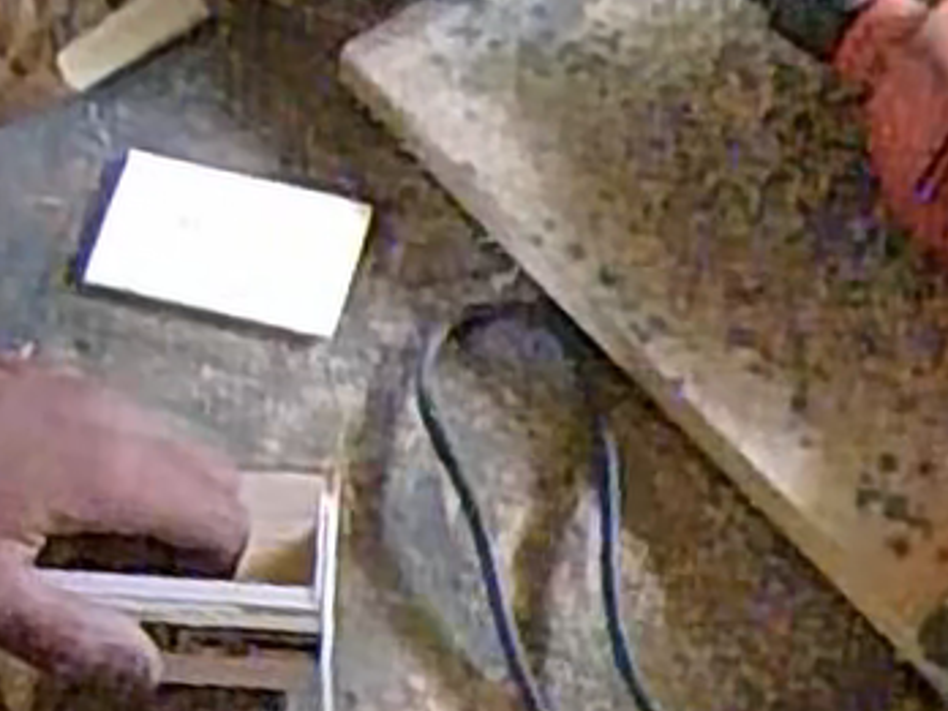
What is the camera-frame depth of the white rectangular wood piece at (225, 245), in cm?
69.9
